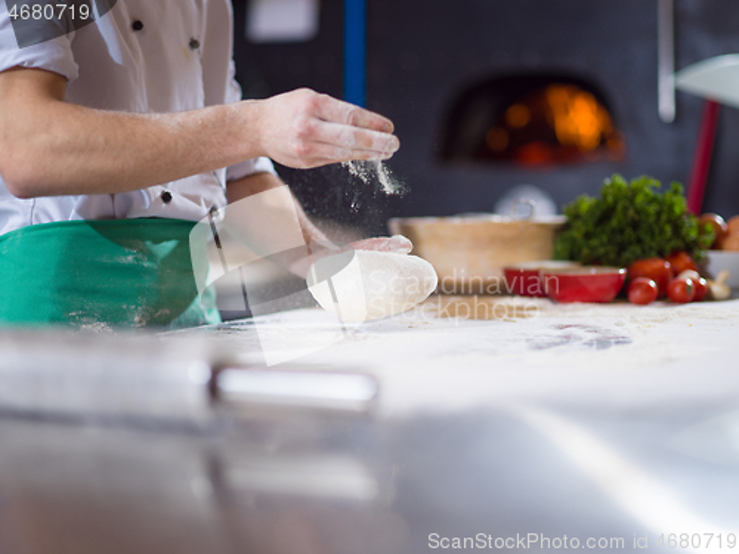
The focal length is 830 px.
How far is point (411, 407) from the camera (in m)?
0.769
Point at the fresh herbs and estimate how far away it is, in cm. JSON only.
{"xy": [630, 225], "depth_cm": 136.9}
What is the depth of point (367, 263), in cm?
97.5
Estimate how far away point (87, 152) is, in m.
0.885
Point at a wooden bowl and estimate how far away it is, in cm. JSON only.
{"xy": [478, 247], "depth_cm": 135.3}
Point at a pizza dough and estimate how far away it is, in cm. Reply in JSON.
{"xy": [370, 284], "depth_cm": 98.7}
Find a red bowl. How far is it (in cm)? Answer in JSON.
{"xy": [583, 282], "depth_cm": 115.9}
